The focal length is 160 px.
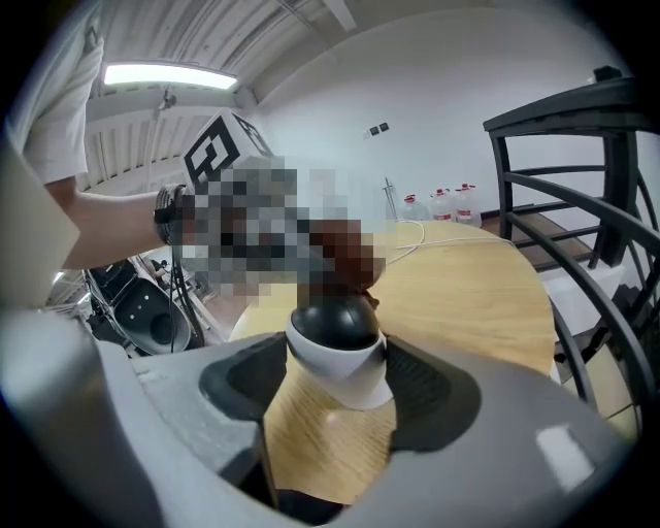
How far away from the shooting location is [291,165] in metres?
1.78

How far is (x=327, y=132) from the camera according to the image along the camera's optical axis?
1.43 metres

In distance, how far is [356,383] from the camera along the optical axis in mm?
80

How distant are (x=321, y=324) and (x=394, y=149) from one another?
5.795 ft

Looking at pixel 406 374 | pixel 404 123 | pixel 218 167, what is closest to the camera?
pixel 406 374

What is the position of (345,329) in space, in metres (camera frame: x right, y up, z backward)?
(0.007, -0.038, -0.078)

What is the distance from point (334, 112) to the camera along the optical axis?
1.29m

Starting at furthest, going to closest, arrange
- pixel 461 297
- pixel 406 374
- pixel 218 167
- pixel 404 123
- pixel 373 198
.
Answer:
pixel 373 198 → pixel 404 123 → pixel 461 297 → pixel 218 167 → pixel 406 374

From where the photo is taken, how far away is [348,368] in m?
0.08

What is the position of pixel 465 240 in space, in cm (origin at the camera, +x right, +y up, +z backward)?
(26.3, 3.4, -25.3)

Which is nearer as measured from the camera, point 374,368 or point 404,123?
point 374,368

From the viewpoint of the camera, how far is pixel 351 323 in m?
0.08

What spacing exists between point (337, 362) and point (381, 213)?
5.981 feet

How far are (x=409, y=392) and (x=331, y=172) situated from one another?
192.0cm

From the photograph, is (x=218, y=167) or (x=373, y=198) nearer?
(x=218, y=167)

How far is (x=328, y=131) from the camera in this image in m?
1.42

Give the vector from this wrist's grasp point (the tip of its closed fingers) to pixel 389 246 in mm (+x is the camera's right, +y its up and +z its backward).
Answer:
(162, 83, -306)

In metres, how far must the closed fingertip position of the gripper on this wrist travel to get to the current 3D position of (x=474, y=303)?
0.18

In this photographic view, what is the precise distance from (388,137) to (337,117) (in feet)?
1.88

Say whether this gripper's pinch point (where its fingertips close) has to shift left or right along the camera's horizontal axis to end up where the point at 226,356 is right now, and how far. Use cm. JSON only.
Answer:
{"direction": "left", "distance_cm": 3.7}

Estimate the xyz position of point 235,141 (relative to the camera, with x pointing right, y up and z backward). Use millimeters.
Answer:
(-66, 79, -81)

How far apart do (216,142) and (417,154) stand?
68.26 inches

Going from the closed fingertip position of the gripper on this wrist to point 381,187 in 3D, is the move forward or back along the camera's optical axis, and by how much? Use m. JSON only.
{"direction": "forward", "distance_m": 1.462}

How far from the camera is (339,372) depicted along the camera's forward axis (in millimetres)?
77

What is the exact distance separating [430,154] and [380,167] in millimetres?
522

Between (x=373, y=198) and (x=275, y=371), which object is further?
(x=373, y=198)

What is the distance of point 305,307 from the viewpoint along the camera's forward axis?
8.8 centimetres
